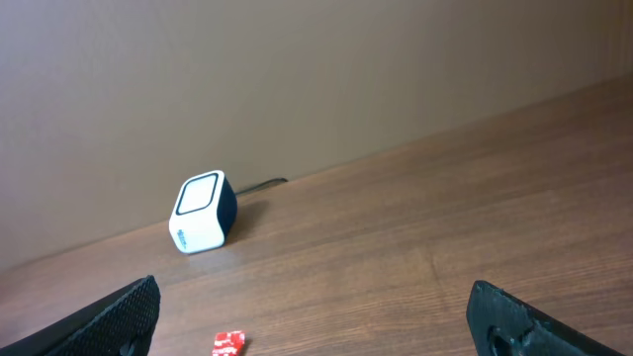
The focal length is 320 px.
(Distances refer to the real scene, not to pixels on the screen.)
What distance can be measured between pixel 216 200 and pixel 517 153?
454 mm

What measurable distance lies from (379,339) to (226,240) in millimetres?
318

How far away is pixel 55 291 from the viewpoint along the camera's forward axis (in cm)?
58.0

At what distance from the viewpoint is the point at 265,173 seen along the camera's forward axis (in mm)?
648

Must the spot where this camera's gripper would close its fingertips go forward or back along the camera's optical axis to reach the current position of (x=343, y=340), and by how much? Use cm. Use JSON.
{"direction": "forward", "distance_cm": 19.7}

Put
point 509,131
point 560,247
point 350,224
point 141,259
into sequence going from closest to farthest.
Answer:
point 560,247
point 350,224
point 509,131
point 141,259

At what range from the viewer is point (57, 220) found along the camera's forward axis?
2.301ft

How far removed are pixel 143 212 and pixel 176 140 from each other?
7.58 inches

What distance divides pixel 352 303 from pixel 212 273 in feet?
0.748

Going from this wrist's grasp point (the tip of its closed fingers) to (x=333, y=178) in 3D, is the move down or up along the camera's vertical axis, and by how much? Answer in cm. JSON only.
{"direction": "up", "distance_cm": 3.2}

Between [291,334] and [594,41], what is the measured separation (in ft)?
2.157

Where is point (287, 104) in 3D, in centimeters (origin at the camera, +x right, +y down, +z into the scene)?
(-4.8, -13.2, 58.3)

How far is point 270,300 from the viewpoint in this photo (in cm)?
37.1

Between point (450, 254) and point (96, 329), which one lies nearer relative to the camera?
point (96, 329)

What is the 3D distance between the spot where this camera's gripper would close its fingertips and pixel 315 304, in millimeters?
266

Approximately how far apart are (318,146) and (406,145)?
16.4cm

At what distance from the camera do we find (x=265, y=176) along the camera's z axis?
651 millimetres

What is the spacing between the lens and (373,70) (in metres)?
0.555

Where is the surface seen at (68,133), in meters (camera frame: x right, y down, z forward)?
(-0.471, -0.082, 0.611)

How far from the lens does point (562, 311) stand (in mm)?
247

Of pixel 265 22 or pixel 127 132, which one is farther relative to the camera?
pixel 127 132

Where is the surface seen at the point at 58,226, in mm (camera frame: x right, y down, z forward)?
(-569, 112, 709)

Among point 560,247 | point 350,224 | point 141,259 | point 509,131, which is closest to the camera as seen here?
point 560,247

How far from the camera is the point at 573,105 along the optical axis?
1.708 ft

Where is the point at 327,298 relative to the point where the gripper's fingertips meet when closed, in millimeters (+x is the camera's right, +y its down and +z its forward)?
(16, 95, 249)

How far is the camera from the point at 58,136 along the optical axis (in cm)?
61.3

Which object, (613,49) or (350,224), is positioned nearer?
(350,224)
